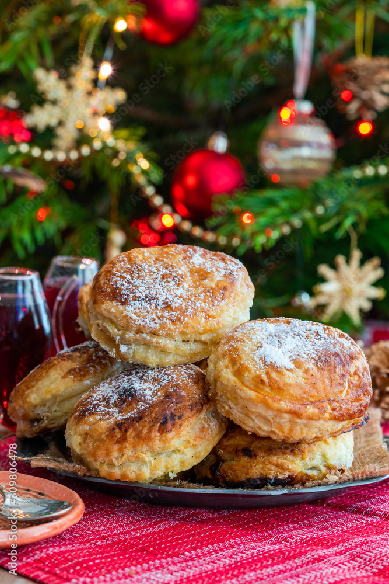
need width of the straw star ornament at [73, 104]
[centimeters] 9.4 cm
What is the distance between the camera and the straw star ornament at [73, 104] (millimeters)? 788 mm
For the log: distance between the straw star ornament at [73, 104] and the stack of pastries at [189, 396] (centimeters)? 45.1 cm
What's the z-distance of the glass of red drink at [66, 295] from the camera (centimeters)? 53.6 cm
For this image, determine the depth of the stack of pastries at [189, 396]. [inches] 16.2 in
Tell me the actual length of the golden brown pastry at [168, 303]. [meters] 0.086 m
